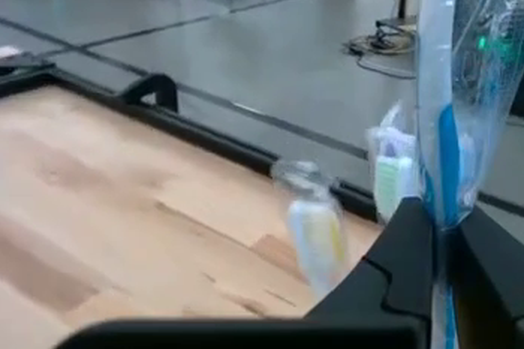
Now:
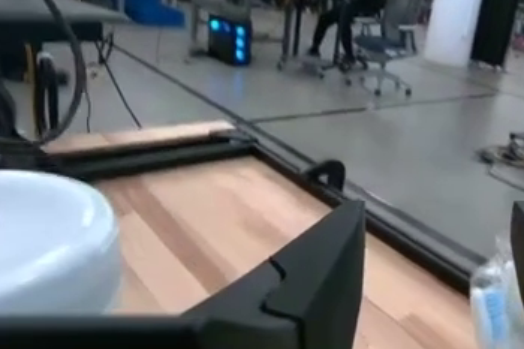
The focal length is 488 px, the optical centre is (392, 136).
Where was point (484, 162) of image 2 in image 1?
[353, 54]
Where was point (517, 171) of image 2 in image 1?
[387, 59]
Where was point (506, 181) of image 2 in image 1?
[378, 71]
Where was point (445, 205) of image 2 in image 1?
[319, 105]
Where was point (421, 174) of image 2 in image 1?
[290, 76]
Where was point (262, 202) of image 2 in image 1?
[68, 140]
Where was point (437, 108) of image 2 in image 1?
[298, 5]
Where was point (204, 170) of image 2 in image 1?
out of view
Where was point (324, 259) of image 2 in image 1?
on the gripper
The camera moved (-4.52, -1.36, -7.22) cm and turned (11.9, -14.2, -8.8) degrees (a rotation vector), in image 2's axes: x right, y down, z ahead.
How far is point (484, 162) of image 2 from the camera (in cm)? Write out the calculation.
Match in image 1: (353, 54)
Lens distortion: small
Without the rotation = (353, 54) rotated by (-11.9, 14.2, 8.8) degrees = (480, 160)
Parallax in x = 480 - 484 = -4 px, too small to triangulate
Depth by eye ~ 358.0 cm
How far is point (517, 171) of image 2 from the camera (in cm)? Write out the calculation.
Match in image 1: (387, 59)
Lens distortion: small
Without the rotation = (387, 59) rotated by (-11.9, 14.2, 8.8) degrees = (514, 170)
Parallax in x = 514 - 517 = -3 px, too small to triangulate
Depth by eye ~ 347.7 cm
